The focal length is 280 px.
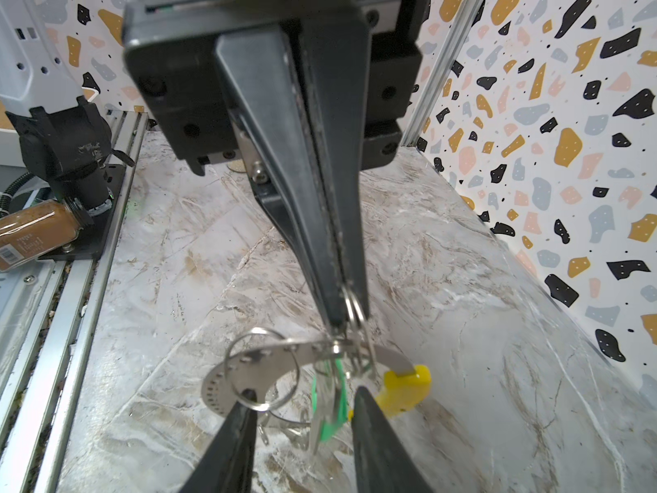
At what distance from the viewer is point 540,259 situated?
23.12 inches

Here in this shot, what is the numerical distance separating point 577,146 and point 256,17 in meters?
0.65

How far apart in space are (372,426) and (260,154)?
7.5 cm

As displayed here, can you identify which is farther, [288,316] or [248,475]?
[288,316]

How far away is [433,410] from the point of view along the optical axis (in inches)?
13.48

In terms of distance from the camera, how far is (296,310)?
14.91 inches

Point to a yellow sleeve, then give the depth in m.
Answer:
(408, 384), 0.104 m

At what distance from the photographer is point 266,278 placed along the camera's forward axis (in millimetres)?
400

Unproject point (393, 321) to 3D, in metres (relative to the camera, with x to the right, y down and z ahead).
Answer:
(0.091, 0.102, 0.411)

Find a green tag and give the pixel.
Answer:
[334,429]

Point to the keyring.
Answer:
(216, 395)

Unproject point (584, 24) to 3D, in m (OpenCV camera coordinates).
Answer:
(0.432, -0.355, 0.507)

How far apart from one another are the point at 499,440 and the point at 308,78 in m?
0.42

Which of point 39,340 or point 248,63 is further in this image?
point 39,340

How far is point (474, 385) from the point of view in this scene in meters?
0.38

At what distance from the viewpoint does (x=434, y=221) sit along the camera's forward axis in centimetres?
60.9

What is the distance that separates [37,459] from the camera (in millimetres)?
220

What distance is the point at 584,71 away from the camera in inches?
20.13

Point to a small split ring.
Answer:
[262, 371]

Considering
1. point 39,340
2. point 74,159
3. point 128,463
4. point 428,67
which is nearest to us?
point 128,463

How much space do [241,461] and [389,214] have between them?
21.46 inches
